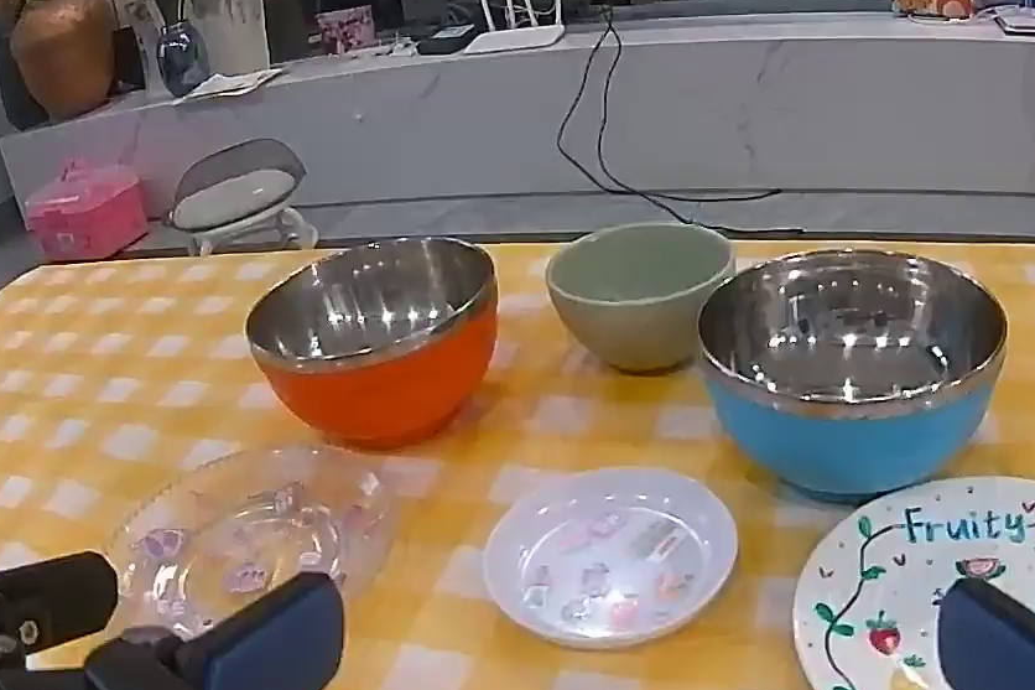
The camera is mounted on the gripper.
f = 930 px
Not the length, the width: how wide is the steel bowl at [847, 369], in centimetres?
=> 11.2 cm
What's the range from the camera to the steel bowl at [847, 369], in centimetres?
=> It's roughly 39.8 cm from the lens.
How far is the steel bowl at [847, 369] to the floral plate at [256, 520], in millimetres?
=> Approximately 277 mm.
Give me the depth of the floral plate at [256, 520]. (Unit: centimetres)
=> The depth is 40.2 cm.
